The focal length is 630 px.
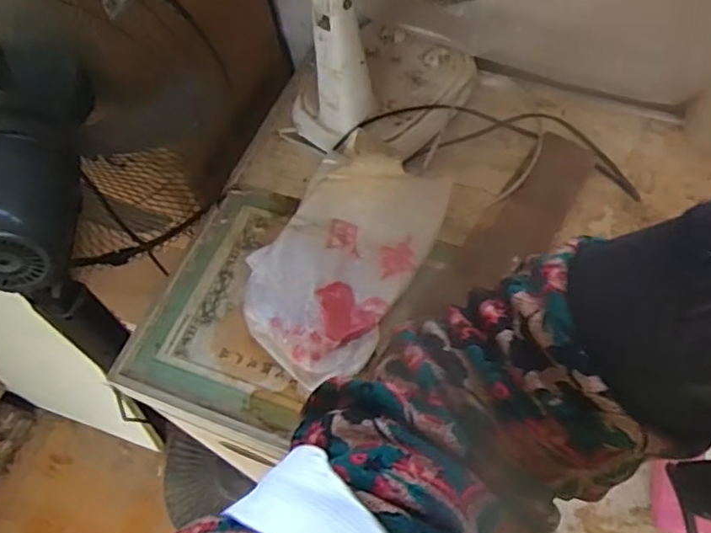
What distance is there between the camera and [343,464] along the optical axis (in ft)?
0.697

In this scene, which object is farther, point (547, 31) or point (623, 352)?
point (547, 31)

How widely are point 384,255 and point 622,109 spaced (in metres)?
0.373

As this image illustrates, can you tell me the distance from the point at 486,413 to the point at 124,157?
0.629 m

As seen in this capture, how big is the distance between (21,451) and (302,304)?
1110mm

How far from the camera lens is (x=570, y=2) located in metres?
0.708

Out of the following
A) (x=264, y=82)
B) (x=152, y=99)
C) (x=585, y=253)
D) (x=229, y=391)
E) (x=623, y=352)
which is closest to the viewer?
(x=623, y=352)

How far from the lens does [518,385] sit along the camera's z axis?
0.206 meters

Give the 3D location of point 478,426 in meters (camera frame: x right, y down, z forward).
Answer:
(0.043, 0.056, 0.214)

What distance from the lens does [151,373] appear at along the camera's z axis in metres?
0.678

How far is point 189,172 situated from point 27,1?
0.859 feet

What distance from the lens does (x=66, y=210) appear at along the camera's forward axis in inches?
24.61

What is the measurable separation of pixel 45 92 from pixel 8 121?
43 mm

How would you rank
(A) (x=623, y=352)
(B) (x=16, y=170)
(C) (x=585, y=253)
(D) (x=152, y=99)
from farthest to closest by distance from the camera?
1. (D) (x=152, y=99)
2. (B) (x=16, y=170)
3. (C) (x=585, y=253)
4. (A) (x=623, y=352)

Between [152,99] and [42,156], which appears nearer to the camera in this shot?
[42,156]

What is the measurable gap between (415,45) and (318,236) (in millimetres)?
297

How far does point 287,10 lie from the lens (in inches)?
39.28

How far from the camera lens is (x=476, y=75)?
81.2 cm

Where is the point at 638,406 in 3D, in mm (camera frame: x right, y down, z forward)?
(88, 43, 187)

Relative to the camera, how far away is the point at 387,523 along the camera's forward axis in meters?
0.195

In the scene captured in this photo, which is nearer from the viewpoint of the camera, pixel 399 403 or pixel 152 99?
pixel 399 403

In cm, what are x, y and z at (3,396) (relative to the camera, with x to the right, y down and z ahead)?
(-75.8, 28.2, 141.7)

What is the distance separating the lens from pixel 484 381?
0.708ft
